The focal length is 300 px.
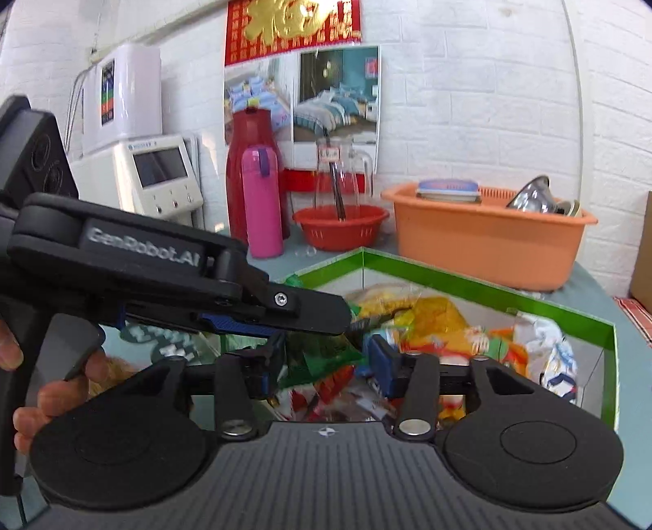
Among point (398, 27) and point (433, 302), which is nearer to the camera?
point (433, 302)

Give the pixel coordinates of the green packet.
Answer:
(327, 355)

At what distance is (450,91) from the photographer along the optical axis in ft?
1.64

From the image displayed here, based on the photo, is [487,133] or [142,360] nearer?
[142,360]

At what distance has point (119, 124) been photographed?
22.48 inches

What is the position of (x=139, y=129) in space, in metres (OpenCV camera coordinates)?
(-0.488, -0.347, 0.617)

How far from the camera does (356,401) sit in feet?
0.51

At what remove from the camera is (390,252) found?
1.747 feet

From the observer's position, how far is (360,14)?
1.613 feet

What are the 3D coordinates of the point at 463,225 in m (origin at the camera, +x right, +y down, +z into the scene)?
(0.169, -0.048, 0.349)

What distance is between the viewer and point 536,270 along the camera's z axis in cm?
33.5

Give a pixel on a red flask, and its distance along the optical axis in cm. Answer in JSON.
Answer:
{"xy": [253, 130], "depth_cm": 55.2}

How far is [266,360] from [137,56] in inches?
34.09

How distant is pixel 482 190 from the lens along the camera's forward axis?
21.22 inches

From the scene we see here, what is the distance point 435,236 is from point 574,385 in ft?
0.89

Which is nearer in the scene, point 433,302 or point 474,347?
point 474,347

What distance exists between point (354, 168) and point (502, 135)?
31.5cm

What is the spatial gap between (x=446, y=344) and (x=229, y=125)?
726 mm

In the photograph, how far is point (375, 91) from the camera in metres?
0.54
